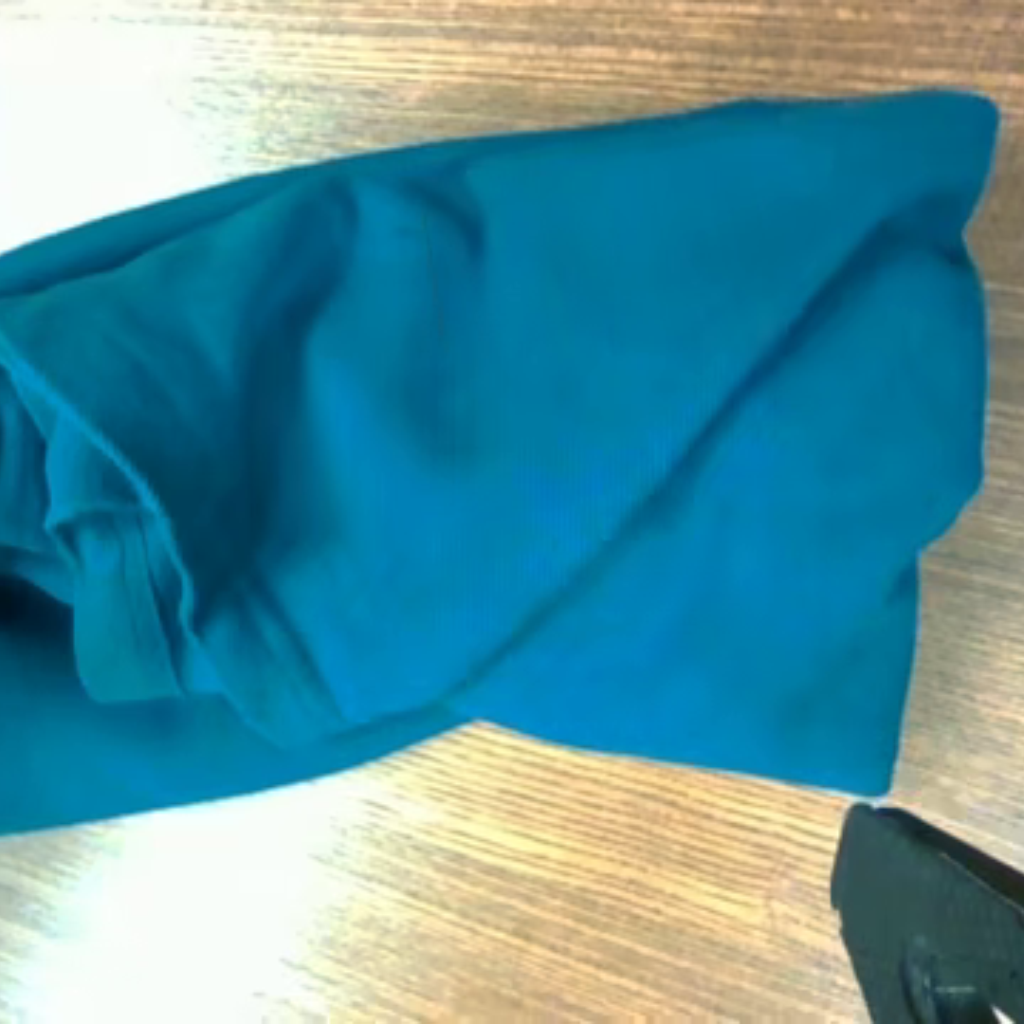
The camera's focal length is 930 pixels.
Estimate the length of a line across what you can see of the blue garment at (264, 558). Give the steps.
Actual size ≈ 17.0 cm
Edges: (247, 181), (275, 783)
Size in pixels = √((275 - 247)² + (783 - 181)²) = 603 px
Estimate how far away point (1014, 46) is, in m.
0.20
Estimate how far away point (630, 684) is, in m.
0.21
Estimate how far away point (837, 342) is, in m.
0.18
